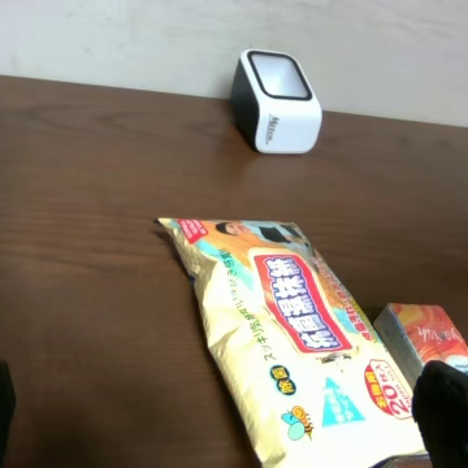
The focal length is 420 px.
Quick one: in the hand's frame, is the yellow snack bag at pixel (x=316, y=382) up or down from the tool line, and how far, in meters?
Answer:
0.110 m down
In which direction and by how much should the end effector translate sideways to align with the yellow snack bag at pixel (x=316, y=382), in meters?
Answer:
0.061 m to the right
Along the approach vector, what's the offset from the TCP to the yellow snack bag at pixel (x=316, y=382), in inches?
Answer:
Approximately 4.3 in
